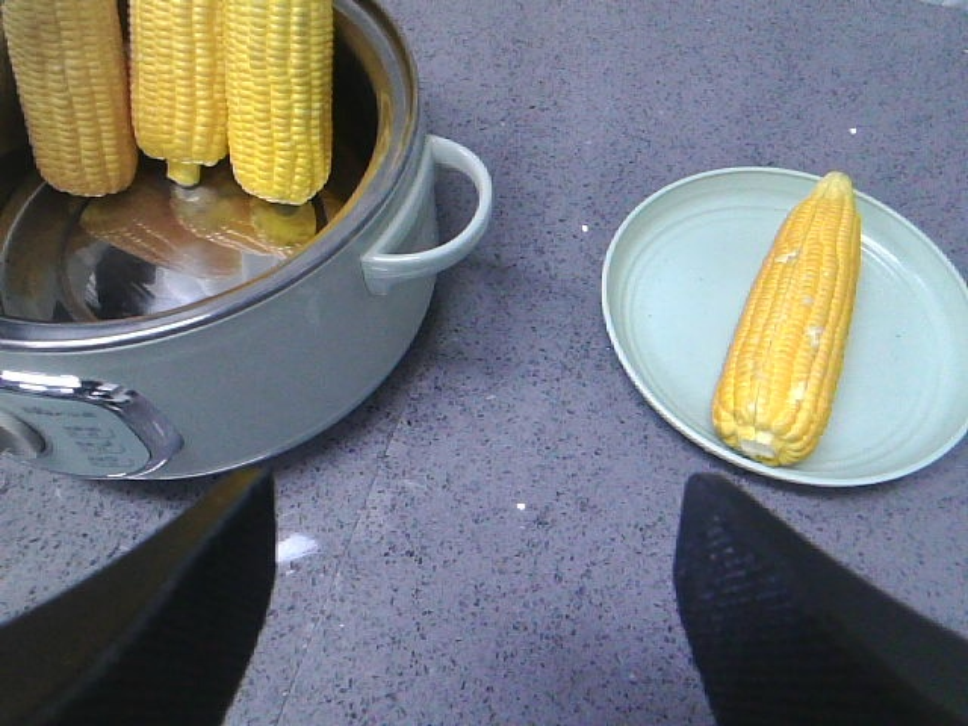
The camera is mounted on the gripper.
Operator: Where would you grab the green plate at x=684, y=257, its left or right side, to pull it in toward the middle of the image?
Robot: left
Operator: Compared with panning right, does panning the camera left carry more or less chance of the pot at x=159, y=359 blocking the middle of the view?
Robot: more
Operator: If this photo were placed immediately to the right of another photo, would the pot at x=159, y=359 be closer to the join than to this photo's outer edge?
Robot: yes
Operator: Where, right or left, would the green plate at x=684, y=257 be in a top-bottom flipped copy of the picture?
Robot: right
